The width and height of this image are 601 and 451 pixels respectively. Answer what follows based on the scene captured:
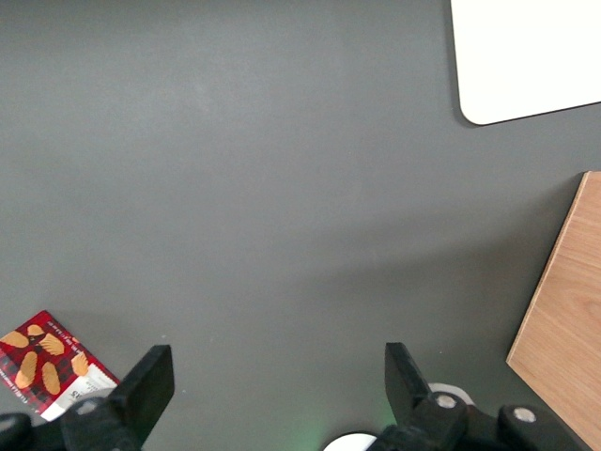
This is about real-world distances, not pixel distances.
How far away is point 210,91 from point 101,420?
0.515 m

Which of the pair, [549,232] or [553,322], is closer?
[553,322]

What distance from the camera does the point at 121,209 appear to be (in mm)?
576

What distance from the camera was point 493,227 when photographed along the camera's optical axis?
0.593 m

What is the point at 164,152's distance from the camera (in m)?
0.556

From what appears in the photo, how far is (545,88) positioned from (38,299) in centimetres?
87.6

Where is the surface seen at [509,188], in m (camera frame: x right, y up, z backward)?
(0.329, 0.067, -0.578)

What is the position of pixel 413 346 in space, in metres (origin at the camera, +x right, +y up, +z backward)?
(0.195, -0.204, -0.641)

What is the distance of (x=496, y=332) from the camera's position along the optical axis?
0.638 metres

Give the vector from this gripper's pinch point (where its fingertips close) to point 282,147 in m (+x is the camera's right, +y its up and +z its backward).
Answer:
(-0.020, 0.178, -0.394)

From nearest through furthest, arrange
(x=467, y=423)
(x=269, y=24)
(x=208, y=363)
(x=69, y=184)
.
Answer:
(x=467, y=423) → (x=269, y=24) → (x=69, y=184) → (x=208, y=363)

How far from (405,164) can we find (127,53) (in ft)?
1.452

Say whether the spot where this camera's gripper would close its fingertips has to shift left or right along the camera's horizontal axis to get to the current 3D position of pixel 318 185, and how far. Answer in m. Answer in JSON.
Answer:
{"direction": "right", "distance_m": 0.037}

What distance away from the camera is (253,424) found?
67.5 cm

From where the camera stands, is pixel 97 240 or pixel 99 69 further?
pixel 97 240

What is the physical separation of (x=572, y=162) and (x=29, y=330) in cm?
89.7

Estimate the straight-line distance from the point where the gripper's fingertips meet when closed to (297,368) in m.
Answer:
0.522

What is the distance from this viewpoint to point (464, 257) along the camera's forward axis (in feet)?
1.982

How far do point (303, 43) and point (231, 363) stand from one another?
1.752 feet

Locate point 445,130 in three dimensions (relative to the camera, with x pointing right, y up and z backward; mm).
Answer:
(218, 153, -555)

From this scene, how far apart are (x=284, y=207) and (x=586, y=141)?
481 mm

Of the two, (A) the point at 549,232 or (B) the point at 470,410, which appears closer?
(B) the point at 470,410

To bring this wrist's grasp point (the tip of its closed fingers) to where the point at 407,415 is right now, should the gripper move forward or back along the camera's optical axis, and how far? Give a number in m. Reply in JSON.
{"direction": "back", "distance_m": 0.051}

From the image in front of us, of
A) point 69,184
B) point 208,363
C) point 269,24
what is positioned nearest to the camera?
point 269,24

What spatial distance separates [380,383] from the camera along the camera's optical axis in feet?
2.158

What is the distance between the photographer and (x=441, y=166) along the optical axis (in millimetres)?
568

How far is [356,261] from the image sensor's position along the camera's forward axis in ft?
1.976
